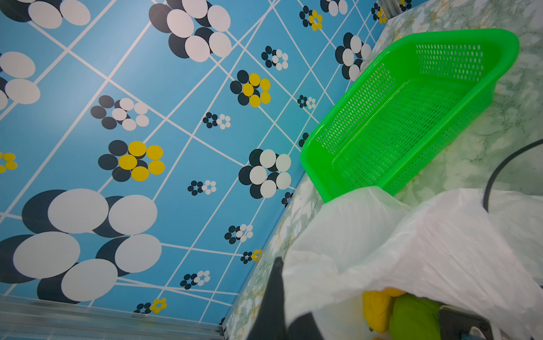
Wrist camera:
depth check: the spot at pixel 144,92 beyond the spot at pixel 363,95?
no
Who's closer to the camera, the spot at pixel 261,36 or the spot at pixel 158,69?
the spot at pixel 158,69
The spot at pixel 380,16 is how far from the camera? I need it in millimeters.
715 mm
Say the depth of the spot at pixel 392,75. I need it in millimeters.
484 mm
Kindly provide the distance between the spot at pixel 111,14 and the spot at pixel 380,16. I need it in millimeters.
816 mm
